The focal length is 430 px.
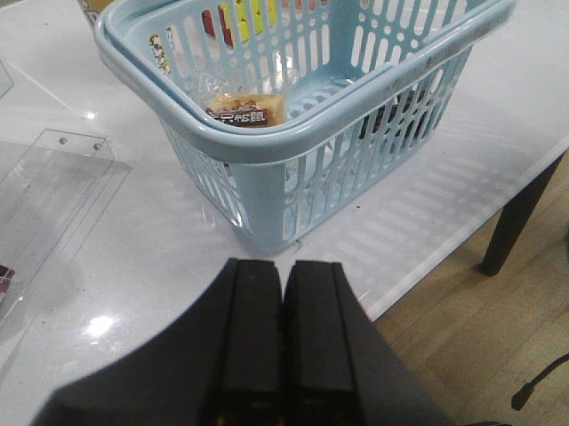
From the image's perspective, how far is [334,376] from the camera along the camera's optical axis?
2.85 inches

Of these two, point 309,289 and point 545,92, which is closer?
point 309,289

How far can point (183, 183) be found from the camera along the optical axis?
0.48m

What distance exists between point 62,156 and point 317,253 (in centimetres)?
32.6

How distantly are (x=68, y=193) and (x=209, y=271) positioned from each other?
19.4cm

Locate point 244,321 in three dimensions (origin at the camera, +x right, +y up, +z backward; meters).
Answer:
(-0.008, -0.026, -0.088)

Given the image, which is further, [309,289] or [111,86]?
[111,86]

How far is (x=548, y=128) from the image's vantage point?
1.689 feet

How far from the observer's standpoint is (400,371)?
0.08 metres

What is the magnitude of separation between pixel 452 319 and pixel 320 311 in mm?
1202

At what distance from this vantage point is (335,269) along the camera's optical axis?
112 millimetres

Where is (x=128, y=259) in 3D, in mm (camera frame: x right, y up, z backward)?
(-153, -65, -427)

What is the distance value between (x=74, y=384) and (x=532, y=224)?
1.50 m

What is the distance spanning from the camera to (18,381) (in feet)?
1.18

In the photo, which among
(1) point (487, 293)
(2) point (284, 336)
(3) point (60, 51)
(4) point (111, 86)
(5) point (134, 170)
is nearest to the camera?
(2) point (284, 336)

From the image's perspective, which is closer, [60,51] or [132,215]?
[132,215]

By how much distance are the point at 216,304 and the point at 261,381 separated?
0.080 feet

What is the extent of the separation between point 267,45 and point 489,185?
0.28 m

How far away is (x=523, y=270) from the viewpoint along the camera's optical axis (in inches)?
49.08

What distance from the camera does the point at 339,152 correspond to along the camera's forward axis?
347mm

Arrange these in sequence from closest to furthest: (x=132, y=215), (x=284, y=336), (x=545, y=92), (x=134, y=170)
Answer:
(x=284, y=336) → (x=132, y=215) → (x=134, y=170) → (x=545, y=92)

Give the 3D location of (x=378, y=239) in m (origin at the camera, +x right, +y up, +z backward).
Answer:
(0.092, -0.045, -0.429)

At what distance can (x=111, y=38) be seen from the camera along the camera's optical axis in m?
0.33
